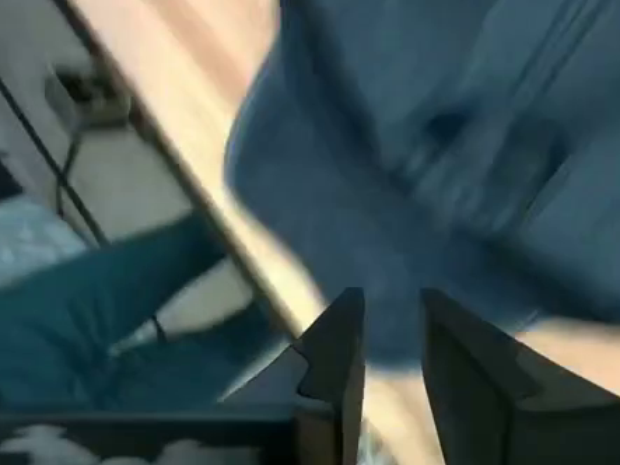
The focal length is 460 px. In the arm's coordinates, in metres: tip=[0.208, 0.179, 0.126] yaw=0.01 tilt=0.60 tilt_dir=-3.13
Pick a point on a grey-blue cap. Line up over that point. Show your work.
Grey-blue cap: pixel (498, 151)
Where the gripper would land: (536, 200)
Gap right in the image ≈ -0.021 m
Gap up in the image ≈ 0.019 m
Image right, in the arm's axes = (cos(yaw), sin(yaw)) = (cos(0.01), sin(0.01)) = (1.000, 0.010)
Image up, in the arm's axes = (-sin(yaw), cos(yaw)) = (-0.010, 1.000)
Move = gap right × image right + gap up × image up = -0.021 × (1.000, 0.010) + 0.019 × (-0.010, 1.000) = (-0.021, 0.019) m
Target = tip + move = (0.208, 0.179) + (-0.021, 0.019) = (0.187, 0.198) m
Distance to move = √((-0.021)² + 0.019²) = 0.028 m
Lined up already (within 0.02 m)? 0.028 ≥ 0.02, so no
